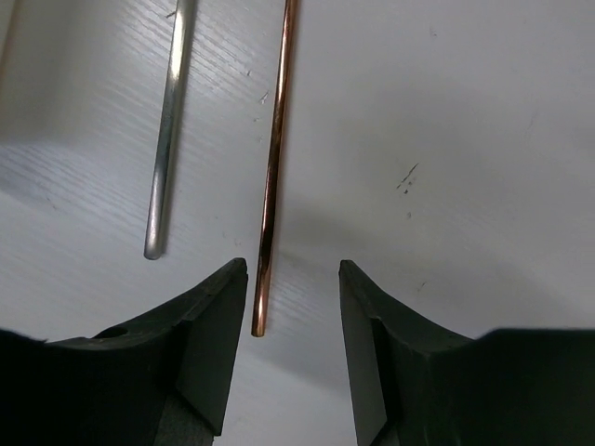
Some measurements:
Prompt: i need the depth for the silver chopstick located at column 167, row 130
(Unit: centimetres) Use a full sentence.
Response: In camera coordinates, the silver chopstick located at column 167, row 130 has a depth of 15.2 centimetres.

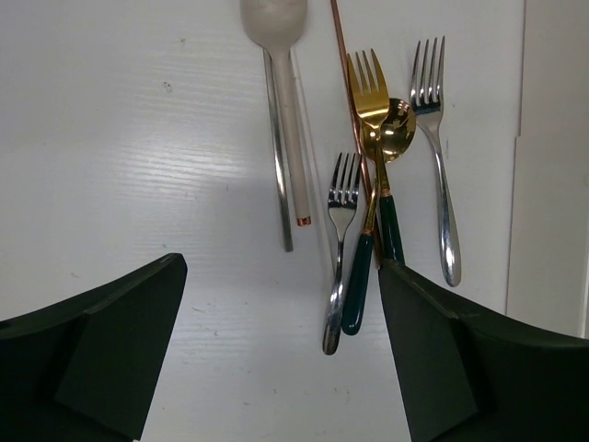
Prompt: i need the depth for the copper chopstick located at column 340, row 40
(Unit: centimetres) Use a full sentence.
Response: In camera coordinates, the copper chopstick located at column 340, row 40 has a depth of 26.1 centimetres.

